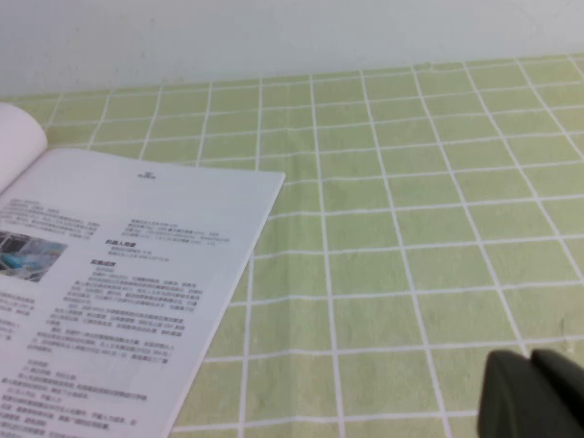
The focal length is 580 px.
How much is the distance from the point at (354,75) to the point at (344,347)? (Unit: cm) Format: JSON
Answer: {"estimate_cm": 32.6}
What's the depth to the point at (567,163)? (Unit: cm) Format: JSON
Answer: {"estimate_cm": 42.7}
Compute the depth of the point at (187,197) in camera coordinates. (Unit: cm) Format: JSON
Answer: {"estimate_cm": 42.8}
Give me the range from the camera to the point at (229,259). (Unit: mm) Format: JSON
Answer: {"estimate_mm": 372}
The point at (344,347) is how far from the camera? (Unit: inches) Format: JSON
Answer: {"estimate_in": 12.3}
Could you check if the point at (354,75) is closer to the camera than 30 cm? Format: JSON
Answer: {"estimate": false}
